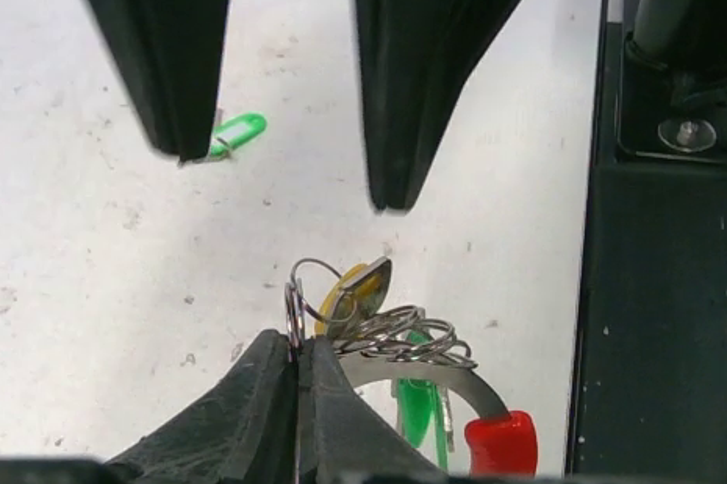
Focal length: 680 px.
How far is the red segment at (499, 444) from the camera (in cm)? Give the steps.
True size ≈ 1.7 cm
Edges: (468, 444), (537, 444)
Size in pixels = 537 - 468 = 69 px
Distance = focal length · true size / size in pixels = 680 · 1.7 / 69 = 16.8 cm
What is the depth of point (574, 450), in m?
0.282
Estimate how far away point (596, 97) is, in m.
0.427
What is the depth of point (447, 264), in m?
0.353
